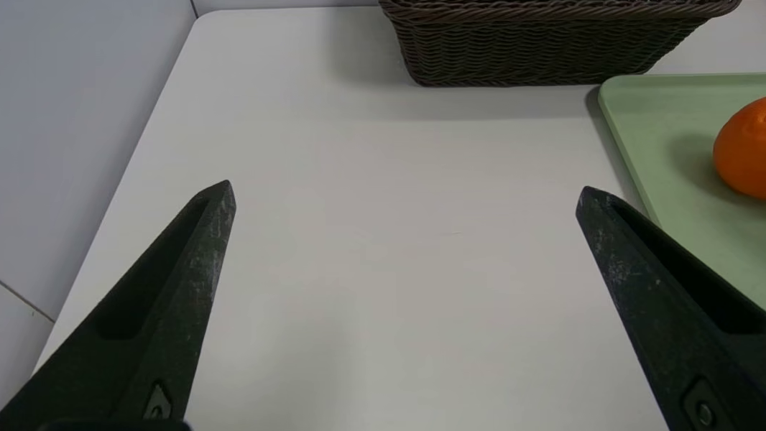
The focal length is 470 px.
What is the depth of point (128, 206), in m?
0.376
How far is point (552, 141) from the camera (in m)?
0.404
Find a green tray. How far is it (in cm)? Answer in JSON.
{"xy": [762, 241], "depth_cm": 33.0}
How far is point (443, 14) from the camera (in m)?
0.360
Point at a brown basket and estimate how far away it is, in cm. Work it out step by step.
Location: (510, 16)
Opposite edges: (389, 17), (711, 17)
Size in pixels = 711 − 389 = 322 px
Actual size ≈ 25.2 cm
Distance = focal length × actual size / size in pixels = 470 × 25.2 / 322 = 36.8 cm
